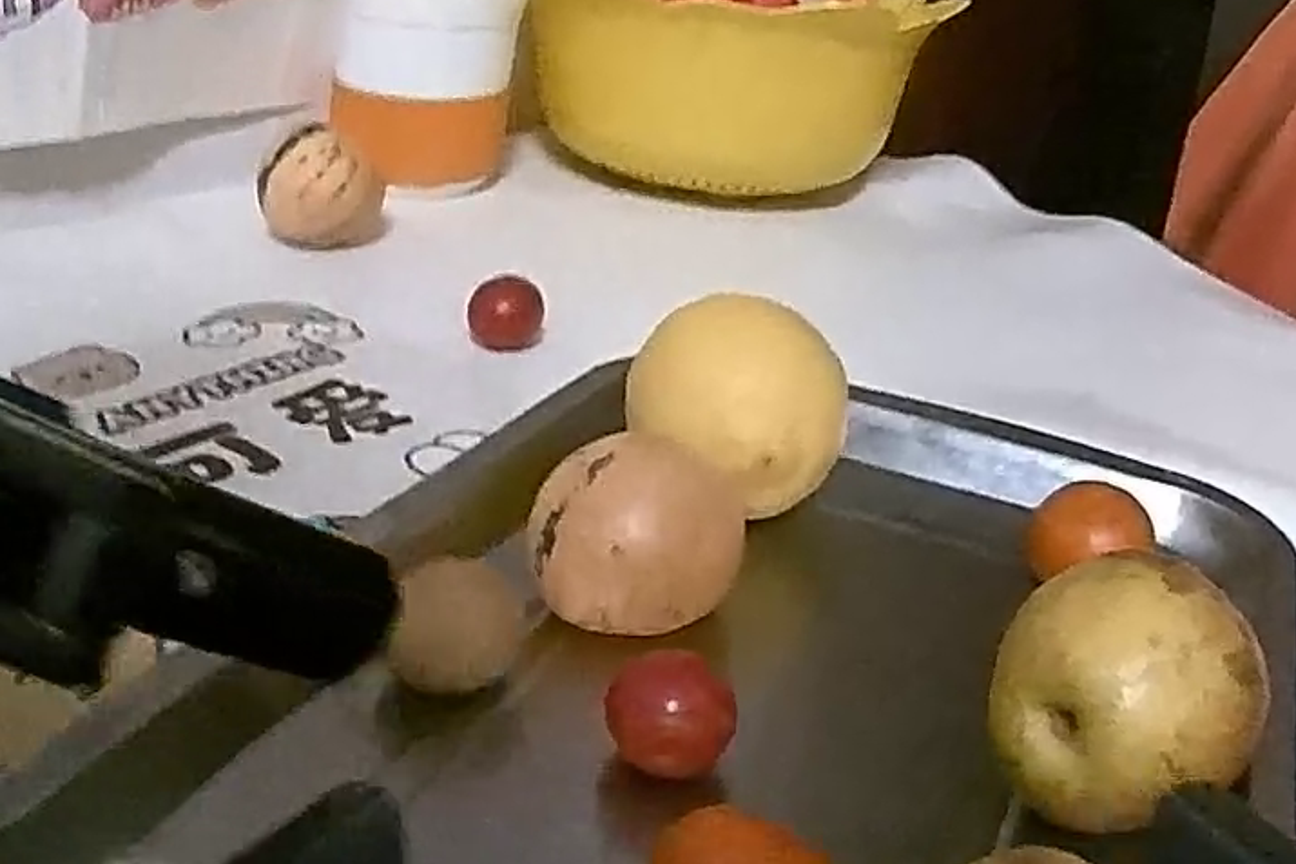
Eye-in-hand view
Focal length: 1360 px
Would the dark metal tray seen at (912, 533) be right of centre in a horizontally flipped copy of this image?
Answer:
No.
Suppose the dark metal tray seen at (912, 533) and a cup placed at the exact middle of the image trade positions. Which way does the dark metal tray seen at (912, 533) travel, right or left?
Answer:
Left.
